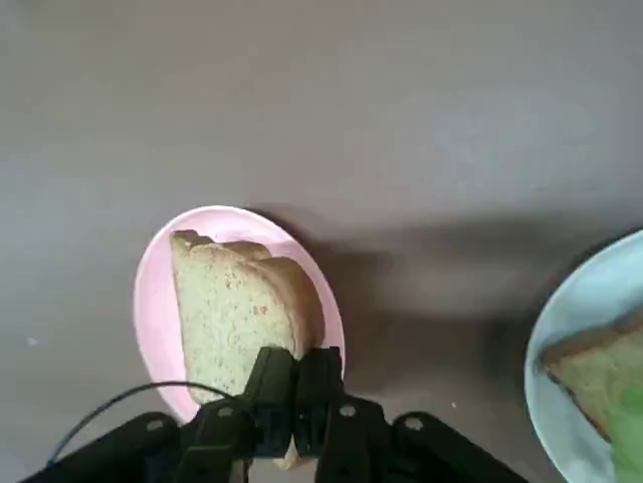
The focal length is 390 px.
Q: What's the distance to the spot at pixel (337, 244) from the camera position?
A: Roughly 28.1 centimetres.
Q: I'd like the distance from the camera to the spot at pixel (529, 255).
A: Roughly 23.1 centimetres.
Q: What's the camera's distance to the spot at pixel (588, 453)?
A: Roughly 22.0 centimetres.
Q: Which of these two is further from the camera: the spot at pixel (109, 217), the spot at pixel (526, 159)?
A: The spot at pixel (109, 217).
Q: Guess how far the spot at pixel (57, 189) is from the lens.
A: Roughly 40.5 centimetres.
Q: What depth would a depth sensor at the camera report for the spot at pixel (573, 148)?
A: Roughly 21.4 centimetres.
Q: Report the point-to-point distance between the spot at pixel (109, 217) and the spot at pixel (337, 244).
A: Roughly 24.2 centimetres.
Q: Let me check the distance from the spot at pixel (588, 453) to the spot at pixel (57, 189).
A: Roughly 50.2 centimetres.
